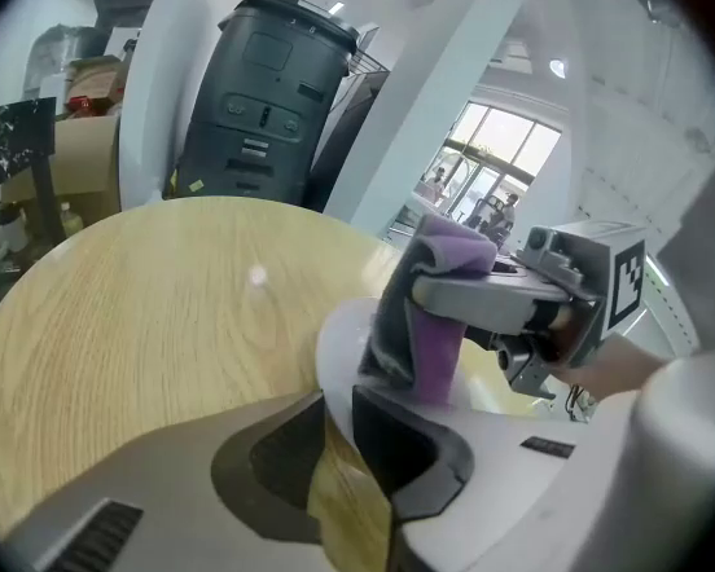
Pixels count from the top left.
> The point at column 368, row 175 is how far from the camera? A rough figure will do. Tell me briefly.
About 65 cm from the camera.
> The cloth at column 435, row 355 is how far from the camera? A rough figure will do. Tell me briefly.
About 14 cm from the camera.
> The point at column 245, row 194 is how far from the camera? A rough figure will do. Tell me briefly.
About 74 cm from the camera.
